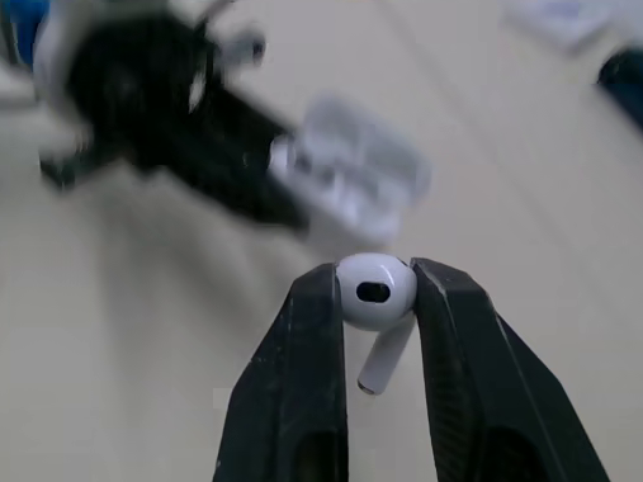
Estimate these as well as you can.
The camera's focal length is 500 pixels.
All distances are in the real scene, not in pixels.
The direct distance between the spot at pixel (39,69) and the spot at pixel (133,343) works out to 0.130 meters.
The extra depth of the spot at pixel (133,343) over the spot at pixel (39,69) is 0.057 meters.
The range from the camera to the spot at pixel (240,103) is 0.208 meters.
In this image, the depth of the spot at pixel (325,204) is roughly 0.171 meters.
From the viewpoint of this photo, the spot at pixel (235,452) is 0.060 meters away.
The estimated depth of the spot at pixel (568,403) from the camera is 0.064 meters.
From the lens, the spot at pixel (435,287) is about 0.081 meters away.
